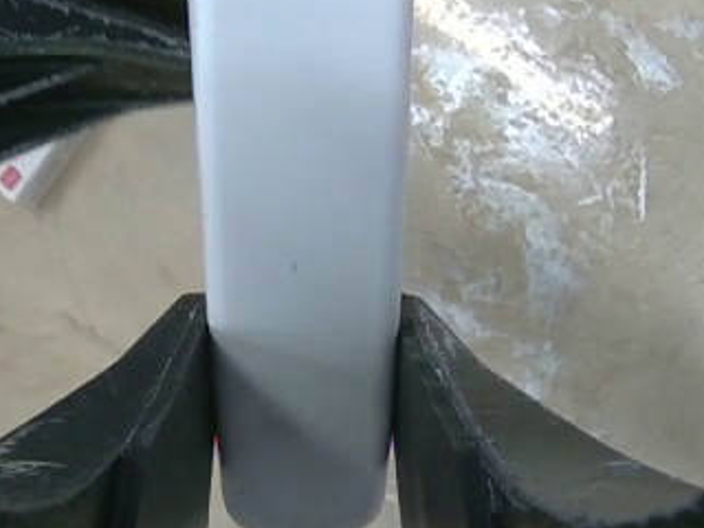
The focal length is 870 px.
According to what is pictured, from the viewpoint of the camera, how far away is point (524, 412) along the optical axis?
9.3 centimetres

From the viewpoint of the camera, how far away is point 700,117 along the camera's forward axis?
26.5 cm

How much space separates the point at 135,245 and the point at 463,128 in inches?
5.42

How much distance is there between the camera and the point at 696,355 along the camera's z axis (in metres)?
0.259

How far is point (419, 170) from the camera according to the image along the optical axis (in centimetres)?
29.8

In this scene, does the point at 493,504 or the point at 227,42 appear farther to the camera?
the point at 227,42

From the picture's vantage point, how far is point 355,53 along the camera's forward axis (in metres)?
0.109

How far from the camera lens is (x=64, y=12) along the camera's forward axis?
0.157 meters

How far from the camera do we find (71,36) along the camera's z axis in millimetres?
157

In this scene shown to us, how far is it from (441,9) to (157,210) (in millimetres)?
133

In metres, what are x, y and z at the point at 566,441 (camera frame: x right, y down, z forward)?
(0.021, 0.017, 0.085)

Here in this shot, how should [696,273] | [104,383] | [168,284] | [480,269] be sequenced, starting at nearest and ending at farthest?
[104,383] → [696,273] → [480,269] → [168,284]

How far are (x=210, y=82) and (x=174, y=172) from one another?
233mm

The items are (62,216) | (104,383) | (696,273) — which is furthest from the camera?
(62,216)

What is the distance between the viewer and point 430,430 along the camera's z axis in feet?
0.338

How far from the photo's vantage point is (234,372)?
0.417 ft

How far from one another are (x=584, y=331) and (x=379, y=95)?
17.9 centimetres

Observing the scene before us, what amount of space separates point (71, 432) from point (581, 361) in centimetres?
21.1

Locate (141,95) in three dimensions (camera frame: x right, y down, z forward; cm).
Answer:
(-4.6, -3.7, 18.7)

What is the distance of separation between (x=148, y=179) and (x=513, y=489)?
0.962 ft

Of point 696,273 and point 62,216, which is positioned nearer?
point 696,273

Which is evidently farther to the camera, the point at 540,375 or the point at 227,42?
the point at 540,375

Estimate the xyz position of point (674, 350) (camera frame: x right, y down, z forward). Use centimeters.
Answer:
(9.5, 2.5, 26.2)
